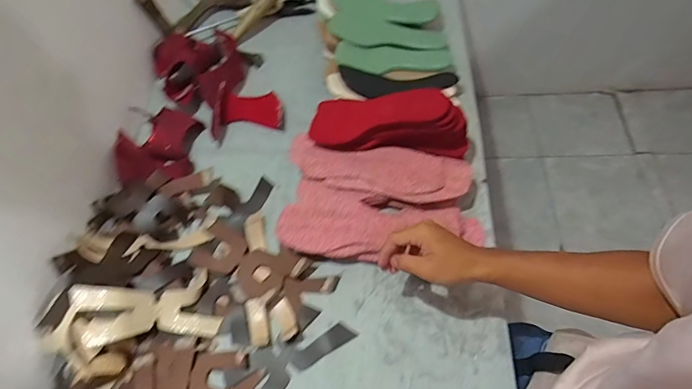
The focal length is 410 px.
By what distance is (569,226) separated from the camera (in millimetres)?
1451

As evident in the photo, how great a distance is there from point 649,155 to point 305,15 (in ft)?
4.712

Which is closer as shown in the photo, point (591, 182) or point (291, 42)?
point (291, 42)

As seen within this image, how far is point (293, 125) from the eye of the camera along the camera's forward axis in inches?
32.54

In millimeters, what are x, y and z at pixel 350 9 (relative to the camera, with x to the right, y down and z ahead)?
(9, -405, 899)

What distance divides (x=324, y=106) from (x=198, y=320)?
413mm

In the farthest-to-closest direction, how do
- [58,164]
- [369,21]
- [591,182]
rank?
1. [591,182]
2. [369,21]
3. [58,164]

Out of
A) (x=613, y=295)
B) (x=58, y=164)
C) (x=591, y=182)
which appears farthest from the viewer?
(x=591, y=182)

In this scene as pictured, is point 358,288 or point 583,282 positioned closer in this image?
point 583,282

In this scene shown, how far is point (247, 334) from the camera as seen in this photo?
644mm

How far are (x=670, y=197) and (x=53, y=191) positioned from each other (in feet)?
6.044

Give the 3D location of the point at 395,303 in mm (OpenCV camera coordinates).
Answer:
(78, 172, 648)

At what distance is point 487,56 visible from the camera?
1.626 metres

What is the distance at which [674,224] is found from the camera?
0.391 m

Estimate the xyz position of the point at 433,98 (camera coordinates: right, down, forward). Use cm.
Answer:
(13.4, -14.7, 63.3)

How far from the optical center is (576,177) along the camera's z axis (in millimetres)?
1557

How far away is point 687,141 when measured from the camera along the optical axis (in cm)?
161.7

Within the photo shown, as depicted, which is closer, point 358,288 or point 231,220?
point 358,288

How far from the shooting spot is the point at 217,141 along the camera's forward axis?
823 millimetres

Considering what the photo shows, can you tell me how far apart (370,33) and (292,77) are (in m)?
0.201

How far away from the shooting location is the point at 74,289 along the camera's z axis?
582 millimetres

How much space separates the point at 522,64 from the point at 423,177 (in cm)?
120.2

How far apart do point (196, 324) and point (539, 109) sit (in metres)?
1.627
